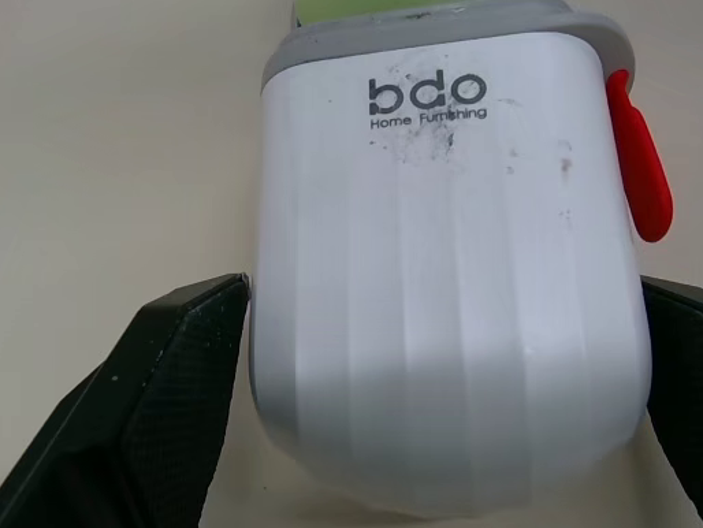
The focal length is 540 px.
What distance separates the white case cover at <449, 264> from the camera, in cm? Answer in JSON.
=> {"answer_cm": 7.5}
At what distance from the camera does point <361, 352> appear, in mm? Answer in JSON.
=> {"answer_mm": 72}
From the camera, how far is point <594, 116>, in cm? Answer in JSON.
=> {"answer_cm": 8.4}
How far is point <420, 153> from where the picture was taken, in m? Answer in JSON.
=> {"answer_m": 0.083}
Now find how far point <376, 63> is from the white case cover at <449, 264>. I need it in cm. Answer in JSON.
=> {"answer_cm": 4.0}
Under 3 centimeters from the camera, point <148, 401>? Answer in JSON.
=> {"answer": false}
